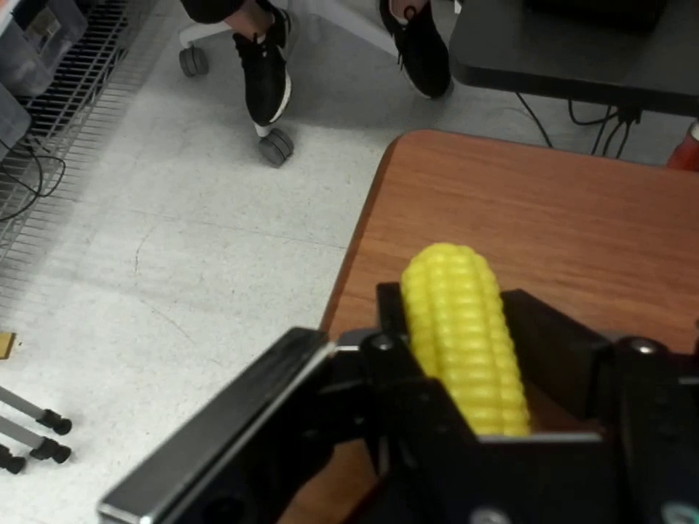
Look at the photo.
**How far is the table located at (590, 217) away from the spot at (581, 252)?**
Best guess: 1.5 centimeters.

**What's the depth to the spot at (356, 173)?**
111.1 centimeters, roughly.

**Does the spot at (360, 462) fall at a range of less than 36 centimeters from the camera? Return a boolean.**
True

